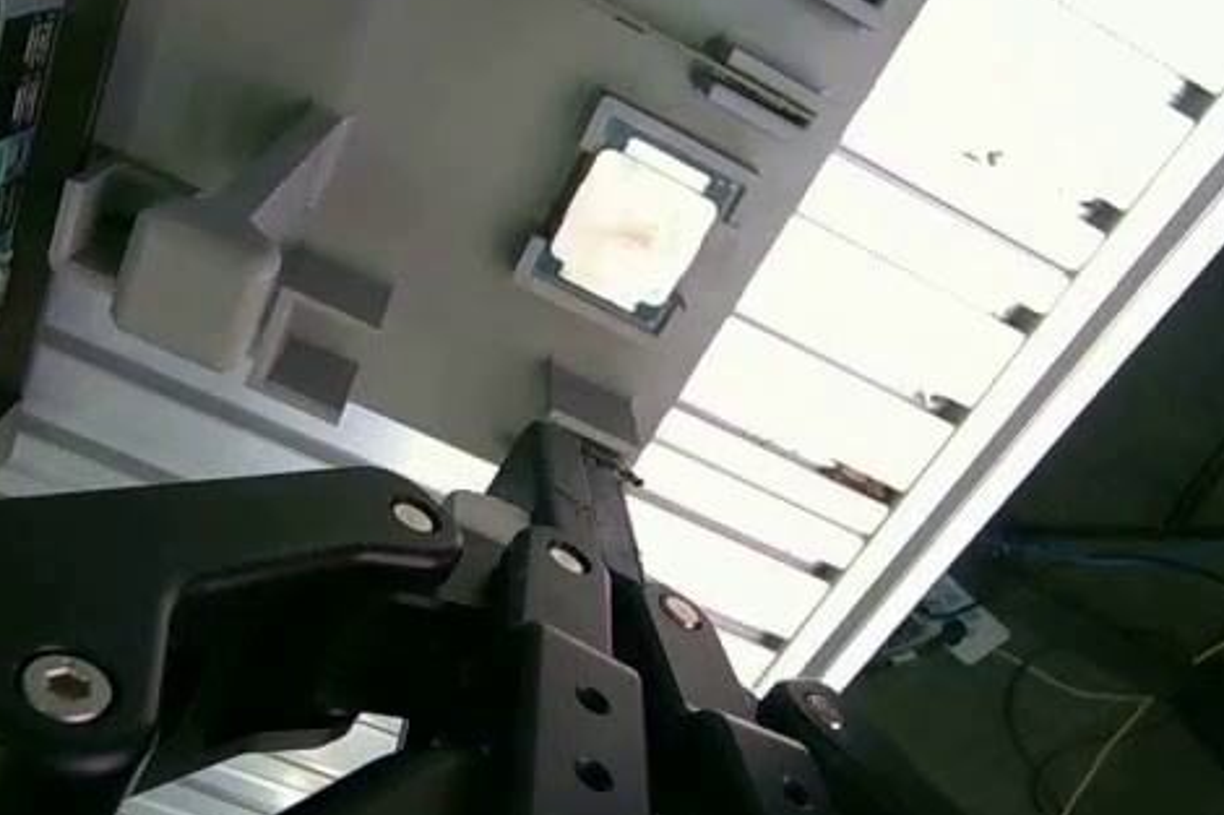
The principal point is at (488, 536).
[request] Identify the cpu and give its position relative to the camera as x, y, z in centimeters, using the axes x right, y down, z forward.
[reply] (4.5, -9.9, 32.6)
